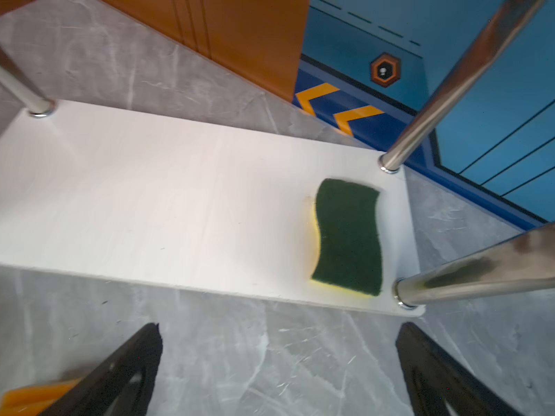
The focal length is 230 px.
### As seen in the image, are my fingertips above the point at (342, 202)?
No.

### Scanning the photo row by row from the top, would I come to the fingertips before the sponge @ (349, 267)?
No.

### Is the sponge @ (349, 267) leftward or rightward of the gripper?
Compared with the jaws, the sponge @ (349, 267) is off to the right.

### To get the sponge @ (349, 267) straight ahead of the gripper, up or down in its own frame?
To aim directly at the sponge @ (349, 267), the end effector must shift, in its own frame, down.

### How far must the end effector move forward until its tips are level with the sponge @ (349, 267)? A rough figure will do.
Projected onto the approach axis, the distance from the fingertips to the sponge @ (349, 267) comes to 118 millimetres.

